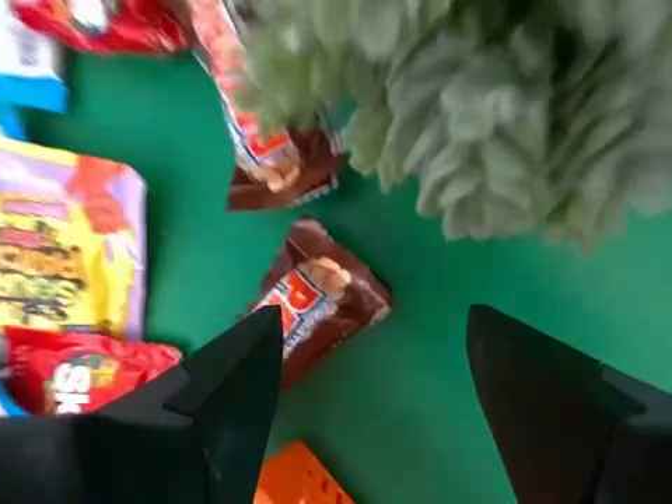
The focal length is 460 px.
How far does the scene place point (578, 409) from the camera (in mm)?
67

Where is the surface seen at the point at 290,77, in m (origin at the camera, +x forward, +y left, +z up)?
(0.073, 0.007, 0.028)

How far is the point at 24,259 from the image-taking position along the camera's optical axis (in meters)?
0.172

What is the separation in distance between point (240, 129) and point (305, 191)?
28 mm

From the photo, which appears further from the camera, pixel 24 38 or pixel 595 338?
pixel 24 38

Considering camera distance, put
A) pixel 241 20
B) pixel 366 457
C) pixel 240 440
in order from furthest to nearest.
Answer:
pixel 366 457 > pixel 241 20 > pixel 240 440

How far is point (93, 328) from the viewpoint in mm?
178

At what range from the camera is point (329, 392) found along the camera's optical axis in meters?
0.165

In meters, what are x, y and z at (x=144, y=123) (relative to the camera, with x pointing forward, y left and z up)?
(0.175, 0.074, 0.049)

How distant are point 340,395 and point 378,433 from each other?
0.74 inches

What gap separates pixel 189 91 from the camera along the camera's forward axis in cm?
17.0

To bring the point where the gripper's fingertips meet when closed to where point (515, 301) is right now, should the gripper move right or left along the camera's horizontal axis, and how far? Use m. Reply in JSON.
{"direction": "right", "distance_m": 0.049}

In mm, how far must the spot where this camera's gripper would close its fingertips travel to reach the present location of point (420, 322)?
52

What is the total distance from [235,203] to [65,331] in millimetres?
91

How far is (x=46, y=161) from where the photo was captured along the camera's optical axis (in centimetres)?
16.5

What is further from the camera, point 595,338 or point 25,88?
point 25,88

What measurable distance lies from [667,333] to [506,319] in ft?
0.282

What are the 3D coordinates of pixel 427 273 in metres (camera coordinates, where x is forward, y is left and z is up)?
(0.155, -0.031, -0.007)

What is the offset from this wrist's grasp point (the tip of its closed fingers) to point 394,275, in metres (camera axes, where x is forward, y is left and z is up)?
(0.049, -0.010, 0.011)

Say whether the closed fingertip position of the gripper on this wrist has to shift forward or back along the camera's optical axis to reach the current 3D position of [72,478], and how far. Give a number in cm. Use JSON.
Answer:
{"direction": "back", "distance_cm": 7.4}

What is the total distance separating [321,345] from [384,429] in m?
0.042

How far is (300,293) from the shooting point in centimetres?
14.7

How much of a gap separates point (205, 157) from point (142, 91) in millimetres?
37

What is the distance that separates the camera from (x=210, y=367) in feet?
0.237

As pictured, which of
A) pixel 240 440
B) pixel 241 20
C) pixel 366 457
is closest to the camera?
pixel 240 440

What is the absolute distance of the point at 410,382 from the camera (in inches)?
6.26

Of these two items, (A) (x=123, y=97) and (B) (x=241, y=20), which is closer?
(B) (x=241, y=20)
